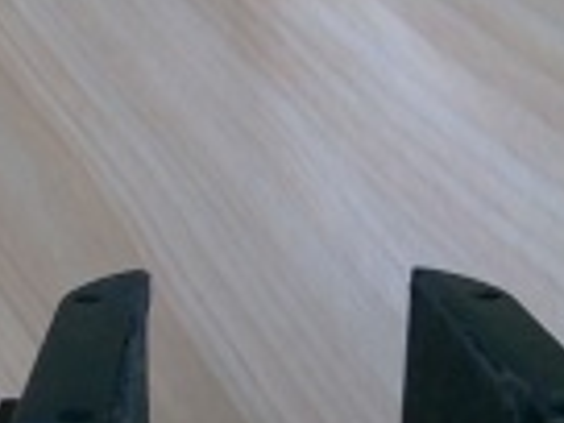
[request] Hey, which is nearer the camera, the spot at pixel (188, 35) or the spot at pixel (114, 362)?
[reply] the spot at pixel (114, 362)
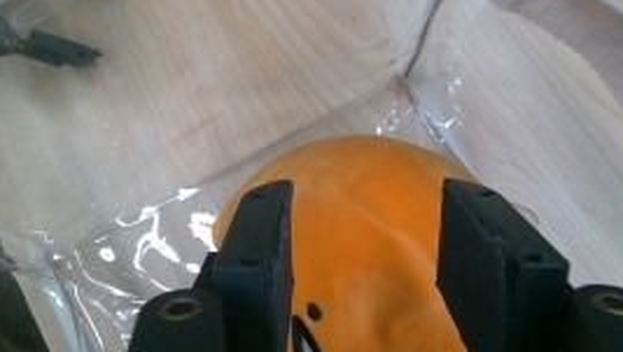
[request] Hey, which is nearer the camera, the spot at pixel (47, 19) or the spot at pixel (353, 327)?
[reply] the spot at pixel (353, 327)
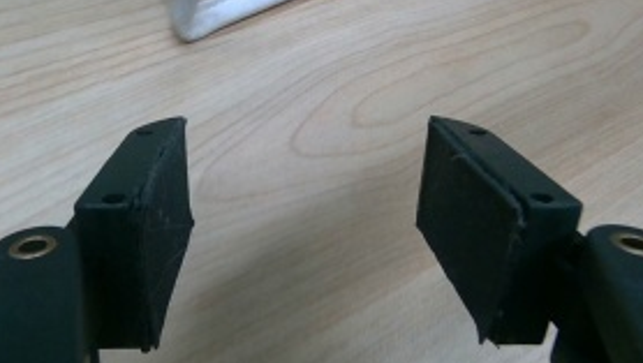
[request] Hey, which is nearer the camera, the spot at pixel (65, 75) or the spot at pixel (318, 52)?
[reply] the spot at pixel (65, 75)
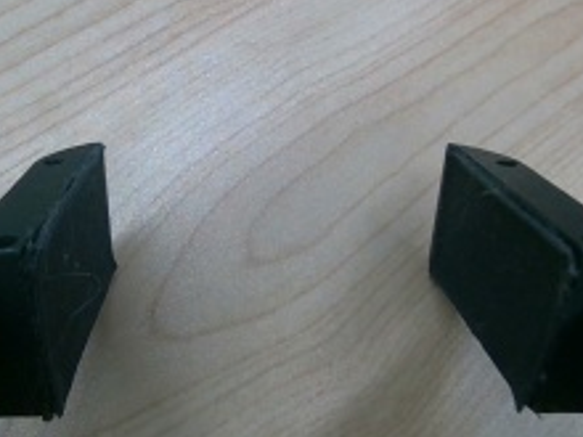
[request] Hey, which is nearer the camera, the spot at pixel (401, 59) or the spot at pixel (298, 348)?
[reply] the spot at pixel (298, 348)
